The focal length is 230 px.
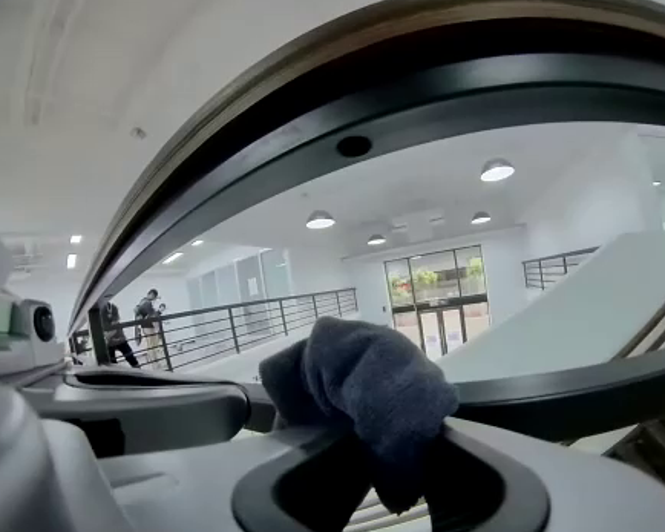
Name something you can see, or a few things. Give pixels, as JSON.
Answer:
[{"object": "handrail", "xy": [514, 54]}, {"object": "dark blue cloth", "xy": [360, 376]}]

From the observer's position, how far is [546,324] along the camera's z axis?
3.447ft

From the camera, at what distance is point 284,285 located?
627.4cm

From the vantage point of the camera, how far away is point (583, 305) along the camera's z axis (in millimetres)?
919

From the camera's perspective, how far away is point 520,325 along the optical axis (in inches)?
45.22

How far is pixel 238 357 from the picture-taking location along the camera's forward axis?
378.9 cm

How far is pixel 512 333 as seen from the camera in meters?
1.17

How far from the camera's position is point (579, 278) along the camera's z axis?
3.130 ft

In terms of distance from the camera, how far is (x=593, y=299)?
34.66 inches
